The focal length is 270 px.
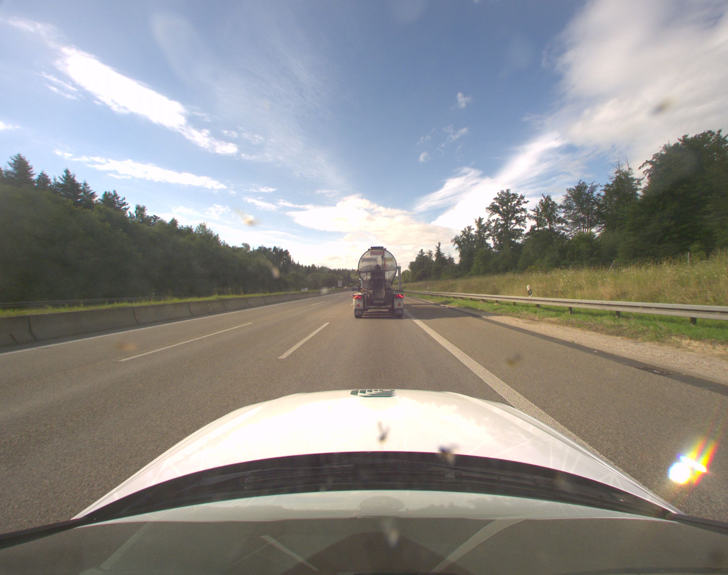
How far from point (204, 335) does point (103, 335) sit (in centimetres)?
374

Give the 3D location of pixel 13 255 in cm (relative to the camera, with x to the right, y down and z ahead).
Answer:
(-3092, -262, 2365)

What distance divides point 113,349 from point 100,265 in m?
34.6

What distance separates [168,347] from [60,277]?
3385 cm

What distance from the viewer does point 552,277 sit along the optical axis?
1797 centimetres

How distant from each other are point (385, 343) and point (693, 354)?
650 centimetres

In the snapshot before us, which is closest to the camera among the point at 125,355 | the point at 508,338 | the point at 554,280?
the point at 125,355

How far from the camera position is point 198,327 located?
10805 millimetres

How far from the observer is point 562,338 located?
25.3 ft

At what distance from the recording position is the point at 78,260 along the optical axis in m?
28.5

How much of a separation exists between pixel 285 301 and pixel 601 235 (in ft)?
170

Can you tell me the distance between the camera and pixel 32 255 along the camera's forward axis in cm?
2718

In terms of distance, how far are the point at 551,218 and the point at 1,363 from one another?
280 ft

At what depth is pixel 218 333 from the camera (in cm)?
926

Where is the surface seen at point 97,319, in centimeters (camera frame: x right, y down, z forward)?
(-1022, 127, 1026)

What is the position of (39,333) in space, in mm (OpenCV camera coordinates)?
(-10209, 1464, 8442)

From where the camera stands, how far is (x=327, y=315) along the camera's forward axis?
50.1 ft

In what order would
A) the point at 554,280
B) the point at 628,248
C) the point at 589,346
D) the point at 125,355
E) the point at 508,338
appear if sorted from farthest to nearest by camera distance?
the point at 628,248 > the point at 554,280 > the point at 508,338 > the point at 589,346 > the point at 125,355

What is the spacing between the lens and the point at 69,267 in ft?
102

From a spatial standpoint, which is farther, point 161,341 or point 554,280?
point 554,280

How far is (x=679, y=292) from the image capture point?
9529 millimetres

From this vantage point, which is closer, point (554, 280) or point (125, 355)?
point (125, 355)
